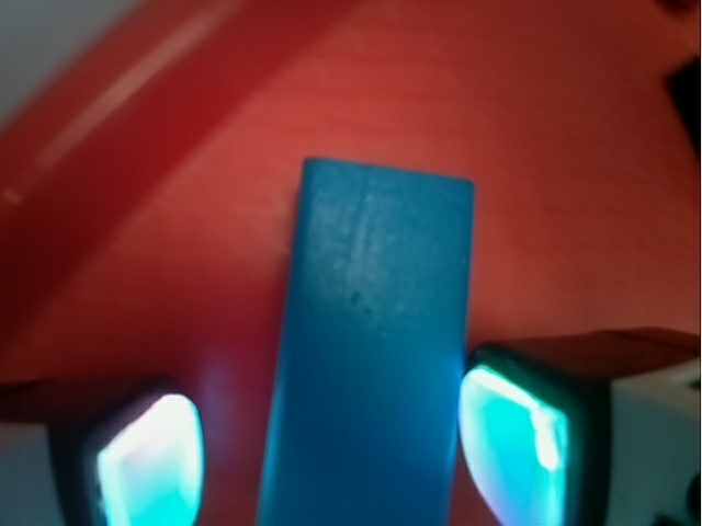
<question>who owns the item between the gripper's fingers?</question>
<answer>i can't tell who owns it from a photo.</answer>
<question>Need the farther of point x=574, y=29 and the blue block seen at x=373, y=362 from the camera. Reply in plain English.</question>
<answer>My answer is point x=574, y=29.</answer>
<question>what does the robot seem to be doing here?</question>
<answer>it looks like the gripper is lining up to grab an object lying between its fingers.</answer>
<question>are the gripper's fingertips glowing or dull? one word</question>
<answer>glowing</answer>
